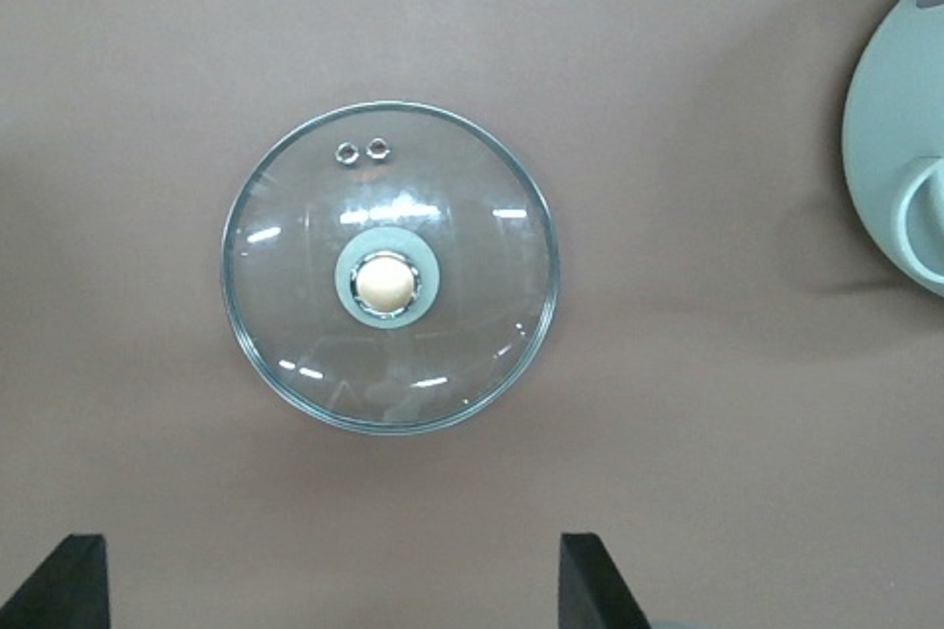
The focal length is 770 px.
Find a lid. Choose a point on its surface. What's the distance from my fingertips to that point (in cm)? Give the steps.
Where the fingertips would meet: pixel (336, 551), depth ≈ 16.4 cm
Lid: pixel (392, 254), depth ≈ 49.7 cm
Forward = object depth - fingertip depth = 49.7 - 16.4 = 33.3 cm
Right of the fingertips ≈ 1.6 cm
Down from the fingertips ≈ -6.7 cm
Total distance = √(forward² + right² + down²) = √(33.3² + 1.6² + (-6.7)²) = 34.0 cm
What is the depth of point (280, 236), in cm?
54.3
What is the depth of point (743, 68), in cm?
52.0
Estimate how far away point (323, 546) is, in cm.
57.8
